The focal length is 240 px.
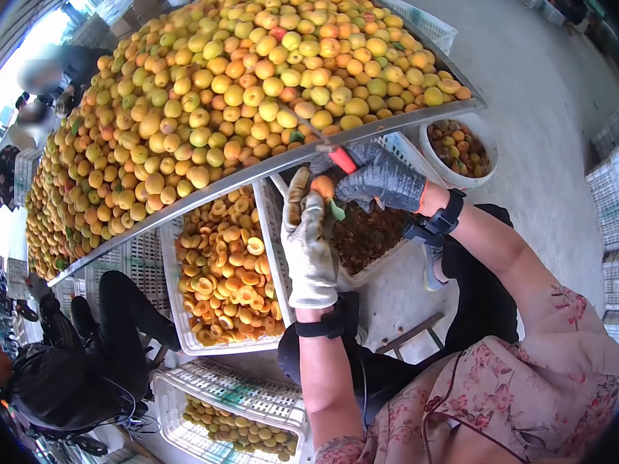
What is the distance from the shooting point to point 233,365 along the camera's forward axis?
800 mm

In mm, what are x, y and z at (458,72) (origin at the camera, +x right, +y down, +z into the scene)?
(341, -358, 368)

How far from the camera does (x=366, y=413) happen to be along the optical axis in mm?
333

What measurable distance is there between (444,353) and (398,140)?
0.548 metres

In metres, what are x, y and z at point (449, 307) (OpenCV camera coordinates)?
(0.488, 0.272, 0.700)

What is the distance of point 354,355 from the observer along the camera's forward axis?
1.118ft

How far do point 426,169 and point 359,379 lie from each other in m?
0.507

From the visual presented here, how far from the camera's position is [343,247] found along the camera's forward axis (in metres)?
0.767

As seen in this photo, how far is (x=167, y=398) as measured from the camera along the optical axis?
0.588m

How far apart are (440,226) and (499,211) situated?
200 millimetres

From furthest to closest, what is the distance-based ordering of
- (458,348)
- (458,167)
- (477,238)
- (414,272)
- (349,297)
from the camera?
(414,272), (458,167), (458,348), (349,297), (477,238)

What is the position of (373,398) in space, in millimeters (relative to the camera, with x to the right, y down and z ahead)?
(117, 309, 348)

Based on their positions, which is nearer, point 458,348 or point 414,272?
point 458,348

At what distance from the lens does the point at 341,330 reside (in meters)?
0.299

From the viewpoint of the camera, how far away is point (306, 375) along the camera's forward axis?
29.1 cm

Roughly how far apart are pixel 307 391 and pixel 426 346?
609 millimetres

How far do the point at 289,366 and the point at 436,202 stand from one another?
33.1 cm

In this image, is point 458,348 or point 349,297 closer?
point 349,297

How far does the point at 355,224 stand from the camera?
29.12 inches

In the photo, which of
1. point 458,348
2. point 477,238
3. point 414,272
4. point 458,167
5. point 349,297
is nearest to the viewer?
point 477,238

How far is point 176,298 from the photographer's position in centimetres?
60.4

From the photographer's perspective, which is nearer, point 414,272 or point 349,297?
point 349,297

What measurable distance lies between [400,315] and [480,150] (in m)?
0.602
